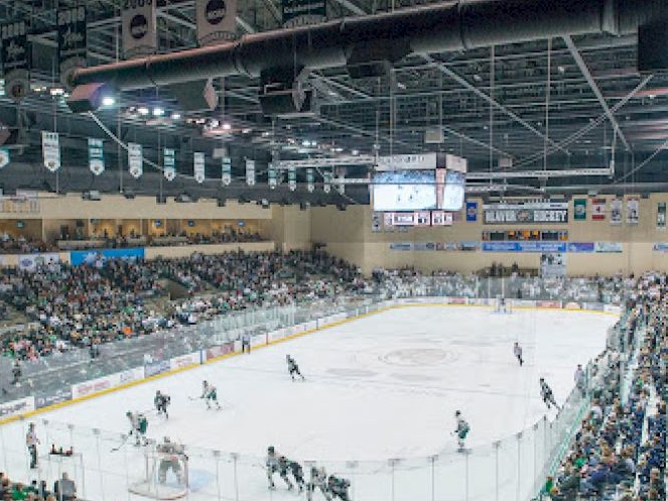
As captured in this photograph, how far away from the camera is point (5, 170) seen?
27560 mm

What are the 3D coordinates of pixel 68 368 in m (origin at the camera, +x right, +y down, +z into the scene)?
(-8.90, 3.98, 23.42)

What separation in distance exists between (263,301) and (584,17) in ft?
121

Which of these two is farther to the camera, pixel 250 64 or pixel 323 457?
pixel 323 457

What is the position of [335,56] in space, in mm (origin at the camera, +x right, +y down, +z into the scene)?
(22, -2410, 9141)

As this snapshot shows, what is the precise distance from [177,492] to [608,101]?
21.0m

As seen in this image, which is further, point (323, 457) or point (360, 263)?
point (360, 263)

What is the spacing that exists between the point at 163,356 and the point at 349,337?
11.9 meters

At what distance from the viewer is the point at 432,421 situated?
2096 cm

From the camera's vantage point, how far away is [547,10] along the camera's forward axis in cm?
784

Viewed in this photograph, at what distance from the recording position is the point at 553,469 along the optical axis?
15380 millimetres

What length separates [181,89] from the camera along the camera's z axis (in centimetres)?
1096

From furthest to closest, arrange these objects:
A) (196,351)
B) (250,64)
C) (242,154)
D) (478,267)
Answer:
(478,267) → (242,154) → (196,351) → (250,64)

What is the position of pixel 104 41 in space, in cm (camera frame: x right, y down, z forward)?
(-600, -540, 1923)

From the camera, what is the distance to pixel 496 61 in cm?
2209

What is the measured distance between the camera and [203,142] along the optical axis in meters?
36.6

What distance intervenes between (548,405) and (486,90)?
36.6 feet

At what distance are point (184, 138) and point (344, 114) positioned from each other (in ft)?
28.1

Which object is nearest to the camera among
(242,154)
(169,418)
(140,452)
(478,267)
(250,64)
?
(250,64)

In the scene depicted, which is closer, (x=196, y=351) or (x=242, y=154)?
(x=196, y=351)

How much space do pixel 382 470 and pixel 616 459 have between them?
460 centimetres

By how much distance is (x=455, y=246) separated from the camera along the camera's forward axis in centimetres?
5690

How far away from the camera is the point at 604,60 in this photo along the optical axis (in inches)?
857
